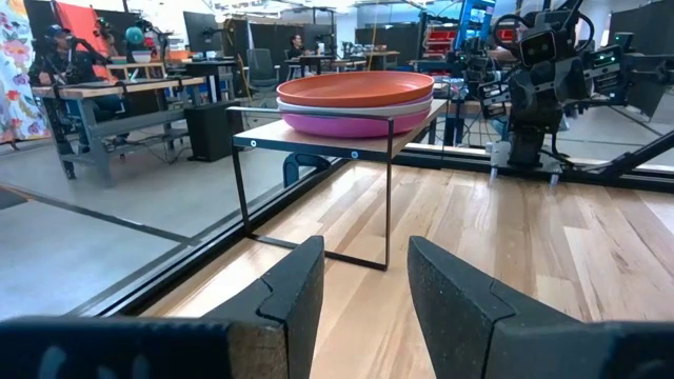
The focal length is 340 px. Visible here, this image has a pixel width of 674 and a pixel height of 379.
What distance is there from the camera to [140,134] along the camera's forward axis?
12.848 feet

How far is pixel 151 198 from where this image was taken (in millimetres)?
2927

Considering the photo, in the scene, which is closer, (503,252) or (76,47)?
(503,252)

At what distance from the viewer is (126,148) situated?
3.417 meters

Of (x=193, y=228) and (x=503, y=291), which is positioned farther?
(x=193, y=228)

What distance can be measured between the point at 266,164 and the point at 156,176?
1.120 meters

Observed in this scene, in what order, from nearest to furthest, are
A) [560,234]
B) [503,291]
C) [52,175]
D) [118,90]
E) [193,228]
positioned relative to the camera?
[503,291]
[560,234]
[193,228]
[118,90]
[52,175]

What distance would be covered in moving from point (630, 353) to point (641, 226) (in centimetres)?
60.2

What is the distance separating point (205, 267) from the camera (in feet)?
1.361

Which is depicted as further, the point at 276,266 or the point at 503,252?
the point at 503,252

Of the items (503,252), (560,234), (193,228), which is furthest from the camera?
(193,228)

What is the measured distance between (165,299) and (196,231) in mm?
2164

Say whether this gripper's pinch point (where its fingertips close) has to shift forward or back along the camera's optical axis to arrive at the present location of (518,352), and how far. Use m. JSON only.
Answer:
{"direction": "back", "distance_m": 0.057}

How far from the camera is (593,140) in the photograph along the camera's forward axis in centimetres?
305.7

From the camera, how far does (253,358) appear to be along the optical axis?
0.137ft

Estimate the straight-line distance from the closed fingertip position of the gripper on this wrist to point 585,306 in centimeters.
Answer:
34.3

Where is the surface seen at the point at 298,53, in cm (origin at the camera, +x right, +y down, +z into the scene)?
(-56.9, -195.1, 476.2)

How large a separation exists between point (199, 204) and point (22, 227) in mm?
1227

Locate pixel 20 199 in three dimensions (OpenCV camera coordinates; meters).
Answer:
(-2.806, 0.062, 2.970)

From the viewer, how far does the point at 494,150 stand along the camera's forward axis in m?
0.702

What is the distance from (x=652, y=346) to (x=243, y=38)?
4911 mm

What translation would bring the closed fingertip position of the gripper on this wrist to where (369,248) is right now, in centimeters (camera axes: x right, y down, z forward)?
(2.9, 5.5, 33.9)

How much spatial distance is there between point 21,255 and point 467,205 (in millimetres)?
2742

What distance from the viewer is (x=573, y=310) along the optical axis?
334 millimetres

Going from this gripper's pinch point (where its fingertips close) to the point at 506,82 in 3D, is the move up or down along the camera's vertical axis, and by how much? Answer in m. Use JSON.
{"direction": "up", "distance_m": 0.194}

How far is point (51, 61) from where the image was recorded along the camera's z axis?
3088mm

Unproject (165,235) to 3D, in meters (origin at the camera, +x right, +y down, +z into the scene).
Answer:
(-1.179, 0.292, 2.308)
